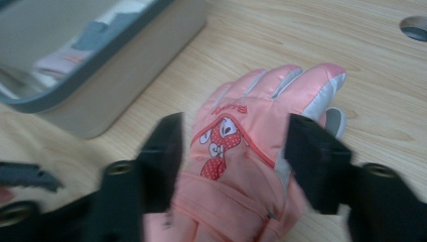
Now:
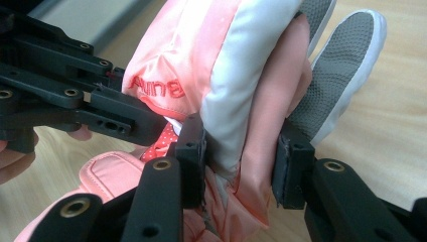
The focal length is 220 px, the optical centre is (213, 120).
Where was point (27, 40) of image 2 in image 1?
moved
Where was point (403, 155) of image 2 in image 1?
hidden
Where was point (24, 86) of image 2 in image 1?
moved
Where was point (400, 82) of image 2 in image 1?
[389, 111]
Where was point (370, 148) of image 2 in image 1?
hidden
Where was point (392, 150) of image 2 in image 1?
hidden
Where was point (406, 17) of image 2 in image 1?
[388, 55]
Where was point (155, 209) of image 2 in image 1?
on the gripper
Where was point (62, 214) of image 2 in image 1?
on the gripper
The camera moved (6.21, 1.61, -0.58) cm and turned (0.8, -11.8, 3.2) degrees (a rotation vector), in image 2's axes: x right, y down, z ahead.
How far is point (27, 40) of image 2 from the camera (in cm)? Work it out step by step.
Match in image 1: it moved, so can't triangulate
Depth by eye ≈ 11.9 cm
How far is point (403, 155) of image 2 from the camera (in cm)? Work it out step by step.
Match in image 1: hidden, so can't triangulate
Depth by eye ≈ 16.4 cm
